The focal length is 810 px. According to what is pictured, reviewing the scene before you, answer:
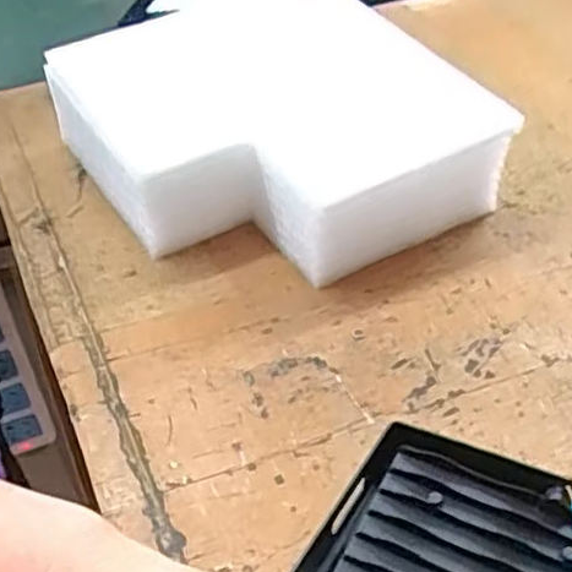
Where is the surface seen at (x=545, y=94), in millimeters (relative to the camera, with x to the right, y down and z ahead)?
(180, -131, 580)

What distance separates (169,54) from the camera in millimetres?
532

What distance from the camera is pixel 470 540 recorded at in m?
0.308

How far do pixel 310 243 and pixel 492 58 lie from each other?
0.271 m

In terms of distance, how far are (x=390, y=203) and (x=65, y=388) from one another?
0.192 m

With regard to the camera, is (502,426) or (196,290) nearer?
(502,426)

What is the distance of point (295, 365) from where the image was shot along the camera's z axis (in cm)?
39.7

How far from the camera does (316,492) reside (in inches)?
13.75

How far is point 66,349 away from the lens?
1.346 feet

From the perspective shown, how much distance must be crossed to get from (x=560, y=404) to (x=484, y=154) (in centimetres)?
14.5

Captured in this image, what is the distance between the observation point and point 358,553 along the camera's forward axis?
0.999ft

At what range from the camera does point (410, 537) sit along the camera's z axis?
1.016 feet

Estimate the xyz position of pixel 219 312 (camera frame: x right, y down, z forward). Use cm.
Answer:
(-3.5, 1.5, 42.9)

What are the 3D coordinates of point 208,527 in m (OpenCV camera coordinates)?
(-0.033, 0.103, 0.336)

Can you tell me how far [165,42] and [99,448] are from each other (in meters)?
0.278

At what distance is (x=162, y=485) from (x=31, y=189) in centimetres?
24.4

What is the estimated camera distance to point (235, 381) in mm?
390

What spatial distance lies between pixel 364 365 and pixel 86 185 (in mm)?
231

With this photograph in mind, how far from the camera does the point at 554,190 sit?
1.663ft

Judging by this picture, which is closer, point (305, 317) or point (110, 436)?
point (110, 436)
